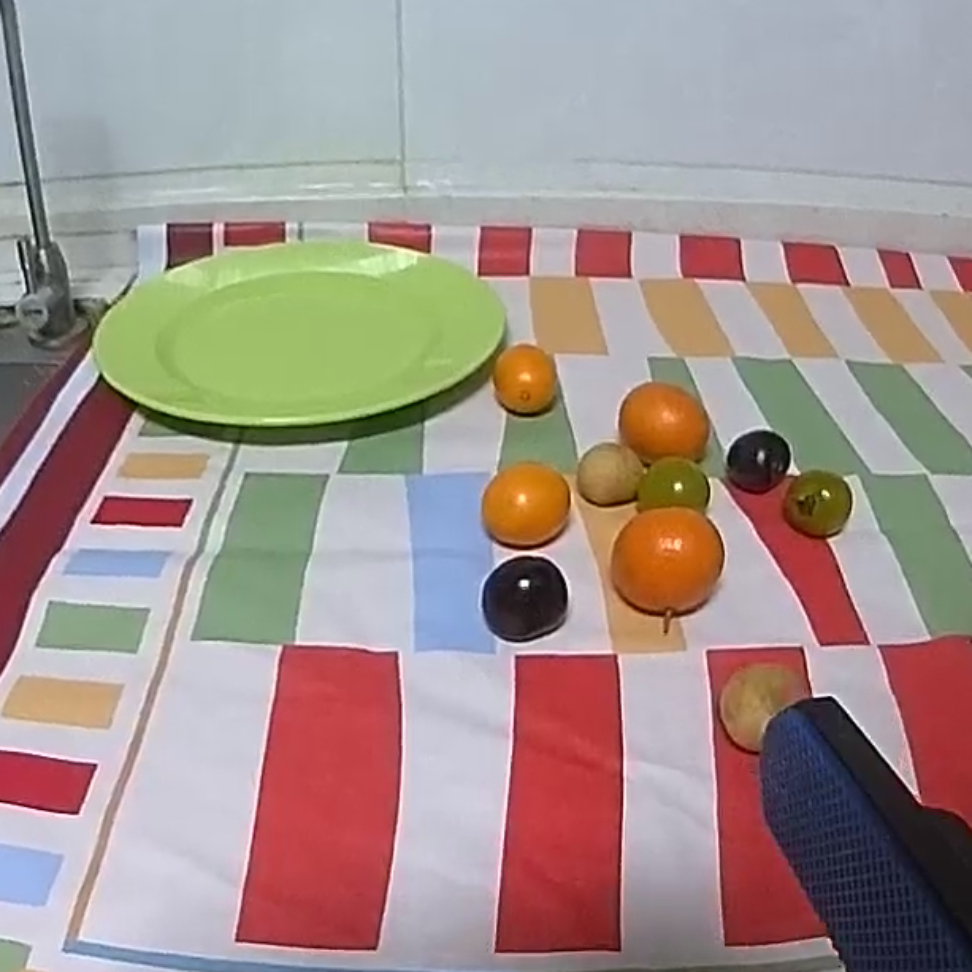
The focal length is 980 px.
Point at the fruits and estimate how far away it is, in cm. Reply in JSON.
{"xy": [662, 558], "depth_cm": 32.2}
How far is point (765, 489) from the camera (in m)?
0.392
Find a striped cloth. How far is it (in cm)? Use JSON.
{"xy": [623, 844], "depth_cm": 25.4}
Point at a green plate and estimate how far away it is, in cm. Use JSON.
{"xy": [298, 335], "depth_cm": 53.6}
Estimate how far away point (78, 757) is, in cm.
29.1
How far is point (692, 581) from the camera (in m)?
0.321
